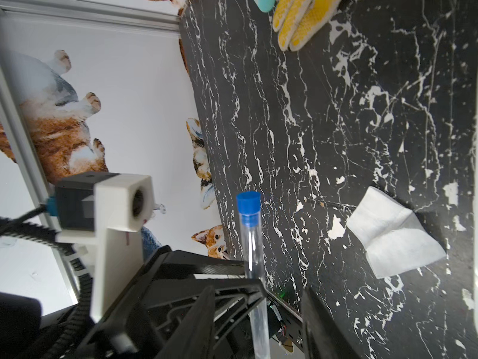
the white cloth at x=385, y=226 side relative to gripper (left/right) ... Right.
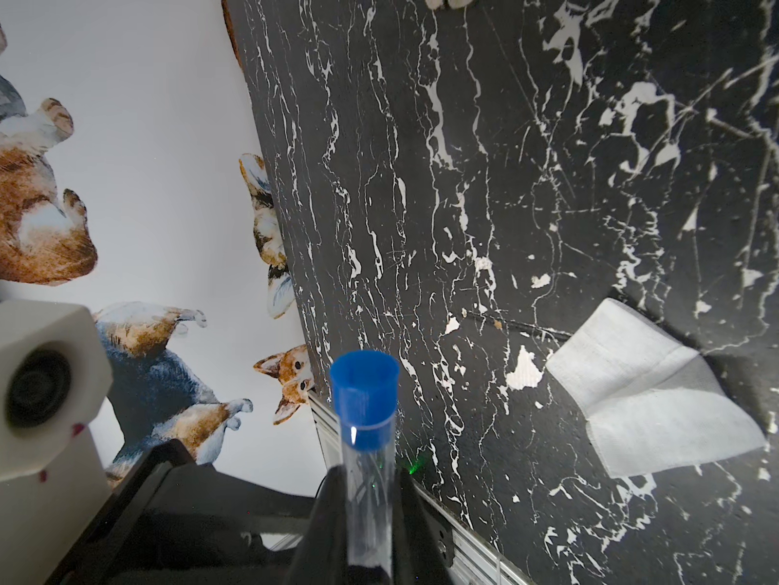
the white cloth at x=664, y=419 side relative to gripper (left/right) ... Right.
